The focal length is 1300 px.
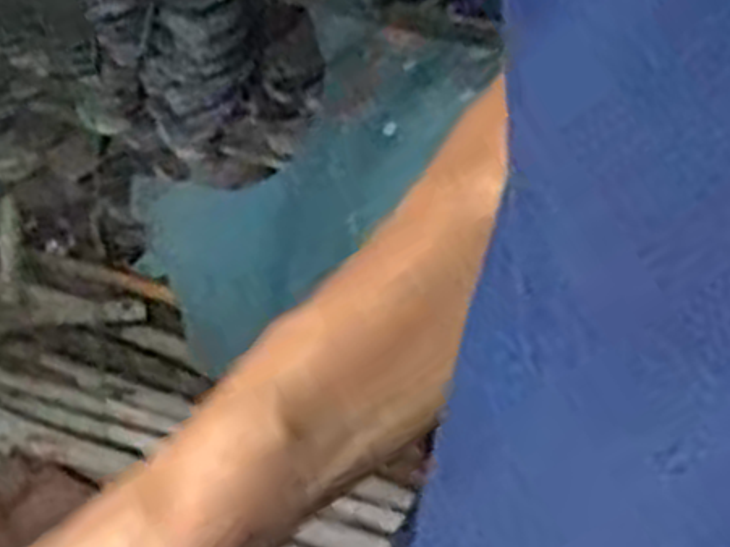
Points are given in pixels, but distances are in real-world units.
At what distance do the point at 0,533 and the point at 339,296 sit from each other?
1.382 meters

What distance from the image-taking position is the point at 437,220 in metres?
0.419

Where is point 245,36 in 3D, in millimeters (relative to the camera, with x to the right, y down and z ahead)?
(-153, -304, 1657)

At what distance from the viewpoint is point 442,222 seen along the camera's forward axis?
0.417 meters

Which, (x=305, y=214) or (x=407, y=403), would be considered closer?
(x=407, y=403)

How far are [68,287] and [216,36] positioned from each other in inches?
18.20

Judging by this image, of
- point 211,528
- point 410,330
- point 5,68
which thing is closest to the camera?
point 211,528

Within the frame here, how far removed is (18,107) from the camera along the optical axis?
1860 millimetres

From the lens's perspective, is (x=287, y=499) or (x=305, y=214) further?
(x=305, y=214)

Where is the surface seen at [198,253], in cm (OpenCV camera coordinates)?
(-23.6, -2.9, 183.0)

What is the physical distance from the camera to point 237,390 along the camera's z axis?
38.8 centimetres

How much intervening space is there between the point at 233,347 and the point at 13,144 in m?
0.446

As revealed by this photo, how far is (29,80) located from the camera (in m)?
1.818

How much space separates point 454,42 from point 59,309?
727mm

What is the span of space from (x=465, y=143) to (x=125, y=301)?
1.509 m

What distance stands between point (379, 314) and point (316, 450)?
0.046 meters

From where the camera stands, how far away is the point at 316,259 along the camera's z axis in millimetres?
1715

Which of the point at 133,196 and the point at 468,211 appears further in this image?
the point at 133,196

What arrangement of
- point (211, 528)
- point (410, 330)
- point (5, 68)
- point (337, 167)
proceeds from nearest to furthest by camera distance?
point (211, 528) < point (410, 330) < point (337, 167) < point (5, 68)

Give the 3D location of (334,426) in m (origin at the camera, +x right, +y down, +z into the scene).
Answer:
(-0.009, 0.046, 0.395)

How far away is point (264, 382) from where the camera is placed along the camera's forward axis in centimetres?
38.7

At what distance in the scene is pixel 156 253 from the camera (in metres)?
1.873

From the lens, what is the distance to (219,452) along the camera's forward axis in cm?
37.5
